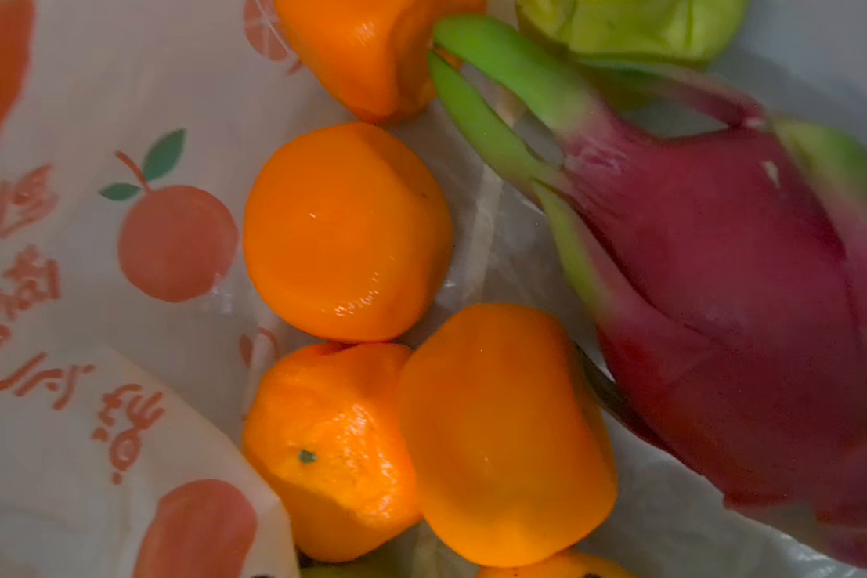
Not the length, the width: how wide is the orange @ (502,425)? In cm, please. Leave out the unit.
5.9

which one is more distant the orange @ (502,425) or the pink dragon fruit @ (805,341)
orange

